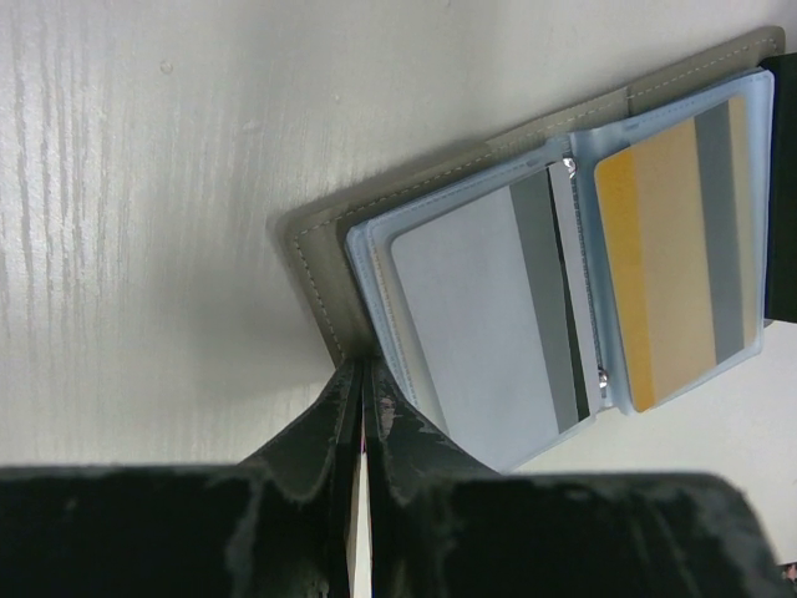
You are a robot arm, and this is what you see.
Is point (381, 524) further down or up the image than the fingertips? down
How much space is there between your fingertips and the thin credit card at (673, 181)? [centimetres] 10.1
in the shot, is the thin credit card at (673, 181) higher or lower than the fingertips higher
